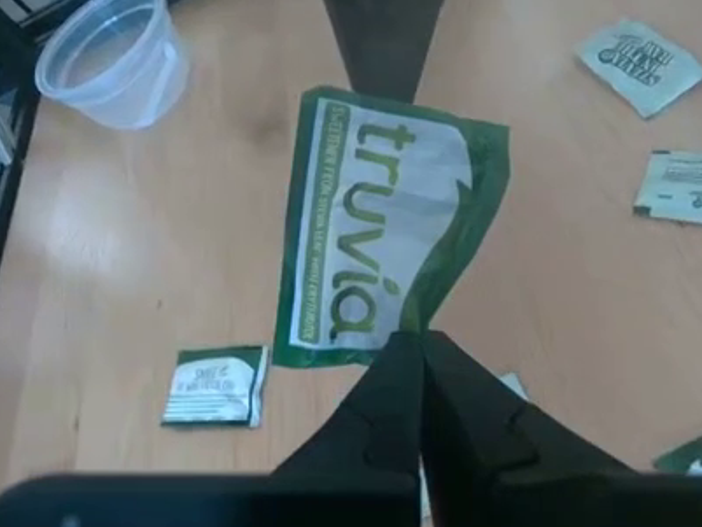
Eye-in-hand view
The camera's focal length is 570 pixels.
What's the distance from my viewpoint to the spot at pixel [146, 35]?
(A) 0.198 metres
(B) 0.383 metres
B
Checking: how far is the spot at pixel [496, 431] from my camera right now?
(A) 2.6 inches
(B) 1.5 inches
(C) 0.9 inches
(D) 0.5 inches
A
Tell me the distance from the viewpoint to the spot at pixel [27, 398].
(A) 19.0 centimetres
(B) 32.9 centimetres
B
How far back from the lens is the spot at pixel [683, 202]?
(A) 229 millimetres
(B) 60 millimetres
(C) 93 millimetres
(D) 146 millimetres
A
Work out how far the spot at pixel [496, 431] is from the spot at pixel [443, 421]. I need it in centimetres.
1.5 centimetres
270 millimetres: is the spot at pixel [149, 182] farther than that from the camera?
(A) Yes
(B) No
A
